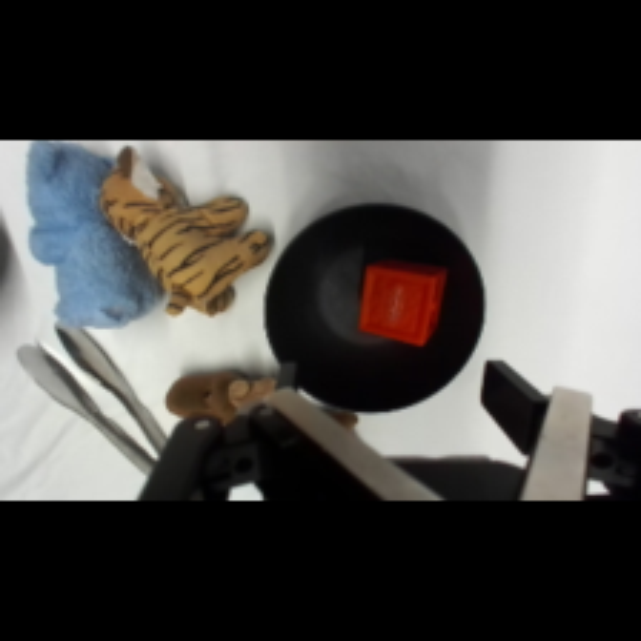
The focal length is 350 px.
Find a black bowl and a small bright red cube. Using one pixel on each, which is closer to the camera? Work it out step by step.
Black bowl: at (316, 284), depth ≈ 32.2 cm
Small bright red cube: at (402, 301), depth ≈ 28.3 cm
Depths: 28.3 < 32.2
Closer to the camera: small bright red cube
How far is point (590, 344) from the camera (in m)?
0.337
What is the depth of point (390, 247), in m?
0.309
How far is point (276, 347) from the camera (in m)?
0.288
